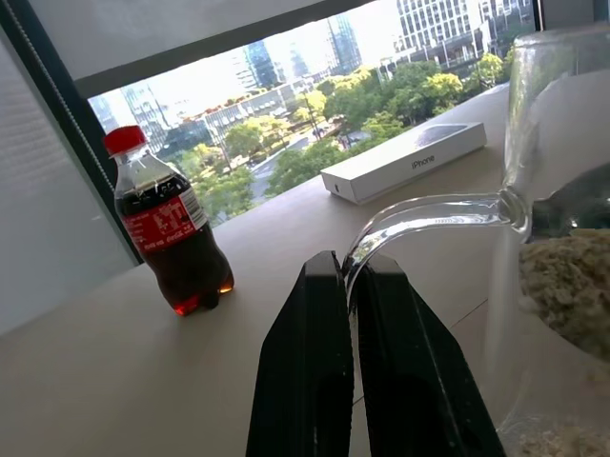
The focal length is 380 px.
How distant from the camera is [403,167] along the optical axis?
0.431m

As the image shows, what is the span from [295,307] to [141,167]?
0.260m

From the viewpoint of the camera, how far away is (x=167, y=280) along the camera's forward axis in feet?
1.016

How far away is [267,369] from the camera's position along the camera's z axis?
0.208 feet

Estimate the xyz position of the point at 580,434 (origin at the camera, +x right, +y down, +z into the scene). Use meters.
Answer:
(0.092, 0.069, 0.126)

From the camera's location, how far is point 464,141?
0.445 metres

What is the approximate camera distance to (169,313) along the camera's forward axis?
0.330m

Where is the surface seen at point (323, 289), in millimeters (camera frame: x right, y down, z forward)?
(3, 12, 75)

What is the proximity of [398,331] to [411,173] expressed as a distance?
1.286ft

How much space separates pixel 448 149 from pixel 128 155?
1.114ft

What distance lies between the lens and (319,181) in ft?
1.917

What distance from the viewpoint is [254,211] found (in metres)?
0.555

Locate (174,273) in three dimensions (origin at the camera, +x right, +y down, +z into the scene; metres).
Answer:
(-0.107, 0.036, 0.307)

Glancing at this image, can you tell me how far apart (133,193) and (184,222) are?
1.68 inches

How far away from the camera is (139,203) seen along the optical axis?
0.284 meters

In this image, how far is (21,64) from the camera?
0.561 m
